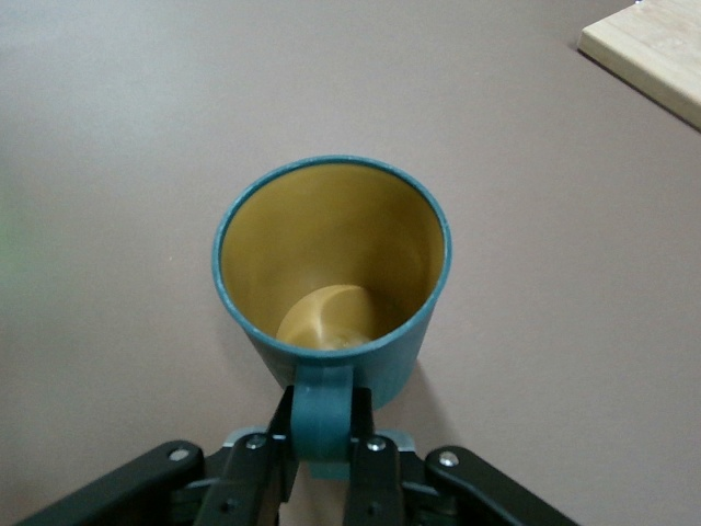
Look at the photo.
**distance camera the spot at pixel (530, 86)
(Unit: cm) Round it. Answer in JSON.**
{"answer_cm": 34}

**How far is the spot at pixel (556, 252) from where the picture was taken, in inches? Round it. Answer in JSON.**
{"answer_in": 10}

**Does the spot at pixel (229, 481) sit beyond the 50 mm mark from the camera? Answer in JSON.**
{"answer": true}

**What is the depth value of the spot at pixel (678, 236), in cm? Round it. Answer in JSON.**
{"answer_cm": 25}

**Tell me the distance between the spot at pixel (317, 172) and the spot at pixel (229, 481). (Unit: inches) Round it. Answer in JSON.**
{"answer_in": 4}

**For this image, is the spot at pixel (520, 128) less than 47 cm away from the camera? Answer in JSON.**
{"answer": true}

